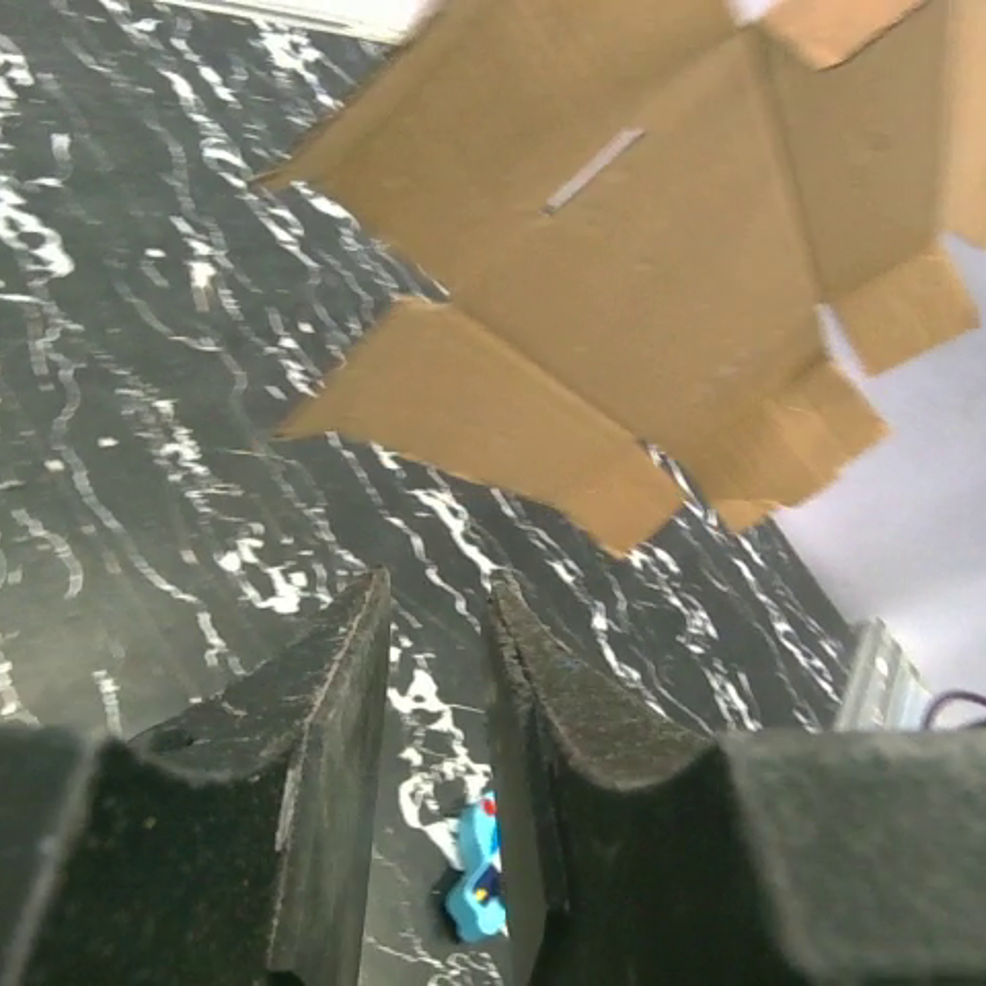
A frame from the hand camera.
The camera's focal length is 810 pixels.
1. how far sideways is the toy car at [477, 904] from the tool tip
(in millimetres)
right 17 millimetres
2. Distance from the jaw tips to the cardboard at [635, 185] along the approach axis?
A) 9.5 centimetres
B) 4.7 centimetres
A) 9.5 centimetres
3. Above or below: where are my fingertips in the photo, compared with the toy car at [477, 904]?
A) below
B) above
B) above
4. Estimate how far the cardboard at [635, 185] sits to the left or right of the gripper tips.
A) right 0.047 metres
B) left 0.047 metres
A) right 0.047 metres
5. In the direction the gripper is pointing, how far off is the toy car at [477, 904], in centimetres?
0.6 centimetres
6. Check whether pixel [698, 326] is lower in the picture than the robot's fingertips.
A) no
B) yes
A) no
